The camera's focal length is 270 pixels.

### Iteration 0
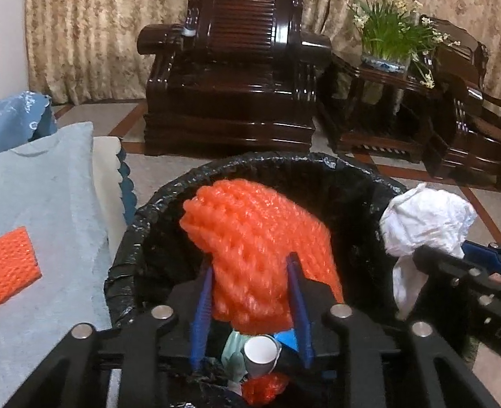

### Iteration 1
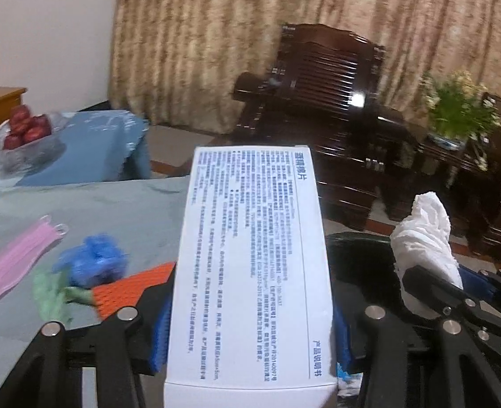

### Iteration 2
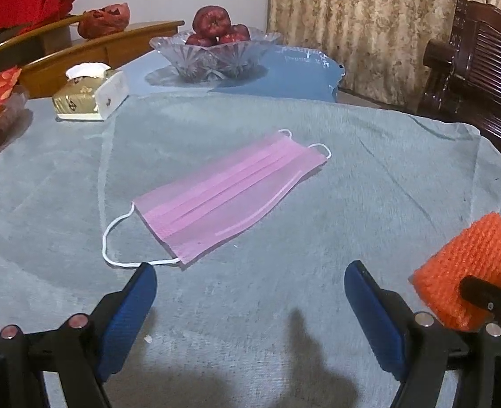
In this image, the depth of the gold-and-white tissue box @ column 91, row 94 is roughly 0.333 metres.
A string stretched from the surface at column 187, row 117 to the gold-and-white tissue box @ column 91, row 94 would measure 0.162 metres.
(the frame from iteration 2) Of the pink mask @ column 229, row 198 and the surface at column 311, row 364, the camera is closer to the surface at column 311, row 364.
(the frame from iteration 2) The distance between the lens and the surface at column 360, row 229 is 0.209 metres.
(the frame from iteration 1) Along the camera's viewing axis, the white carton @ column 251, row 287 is 0.088 metres out.
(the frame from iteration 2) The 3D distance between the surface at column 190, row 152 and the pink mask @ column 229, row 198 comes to 0.092 metres.
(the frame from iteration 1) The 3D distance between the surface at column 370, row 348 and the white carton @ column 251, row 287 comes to 0.043 metres.
